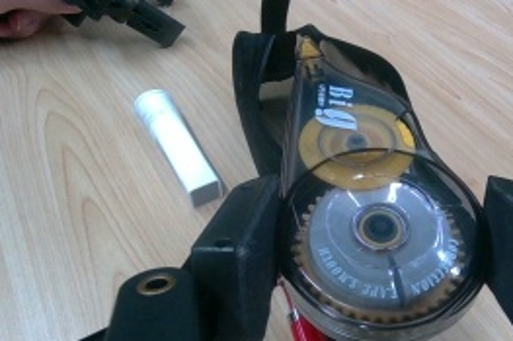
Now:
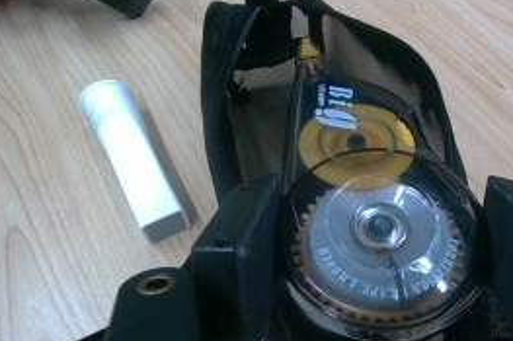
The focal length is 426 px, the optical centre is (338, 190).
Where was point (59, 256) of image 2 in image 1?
[123, 217]
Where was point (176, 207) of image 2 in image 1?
[214, 178]
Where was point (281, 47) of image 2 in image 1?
[287, 66]
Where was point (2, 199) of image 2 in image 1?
[76, 178]
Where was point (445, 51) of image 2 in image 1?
[414, 72]
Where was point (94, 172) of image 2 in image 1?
[145, 159]
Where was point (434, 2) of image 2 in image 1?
[404, 35]
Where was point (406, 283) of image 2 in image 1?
moved
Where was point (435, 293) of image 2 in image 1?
moved
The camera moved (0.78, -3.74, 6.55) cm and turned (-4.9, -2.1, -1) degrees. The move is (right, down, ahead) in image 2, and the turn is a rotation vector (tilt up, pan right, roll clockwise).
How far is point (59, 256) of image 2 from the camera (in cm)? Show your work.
In image 1: (123, 217)
Lens distortion: small
Corrected for the turn = (123, 217) rotated by (4.9, 2.1, 1) degrees = (142, 177)
Parallax in x = 142 − 59 = 83 px
Pixels from centre = 142 − 338 = -196 px
Depth = (focal length × move right − pixels from centre × move ahead) ÷ parallax = (426 × 0.78 − (-196) × 6.55) ÷ 83 = (332.28 − (-1283.8)) ÷ 83 = 1616.08 ÷ 83 = 19.5 cm
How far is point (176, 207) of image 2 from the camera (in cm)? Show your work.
In image 1: (214, 178)
Lens distortion: small
Corrected for the turn = (214, 178) rotated by (4.9, 2.1, 1) degrees = (231, 140)
Parallax in y = 140 − 207 = -67 px
Pixels from centre = 140 − 190 = -50 px
Depth = (focal length × move down − pixels from centre × move ahead) ÷ parallax = (426 × (-3.74) − (-50) × 6.55) ÷ (-67) = (-1593.24 − (-327.5)) ÷ (-67) = -1265.74 ÷ (-67) = 18.9 cm
